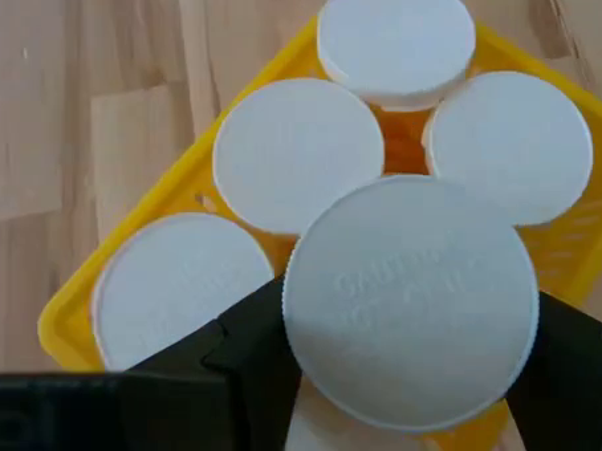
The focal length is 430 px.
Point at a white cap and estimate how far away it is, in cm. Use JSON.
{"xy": [395, 24], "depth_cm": 12.3}
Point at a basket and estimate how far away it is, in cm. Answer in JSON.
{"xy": [573, 244], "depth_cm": 12.3}
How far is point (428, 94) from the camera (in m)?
0.118
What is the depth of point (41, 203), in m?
0.177
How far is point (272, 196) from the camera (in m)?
0.110
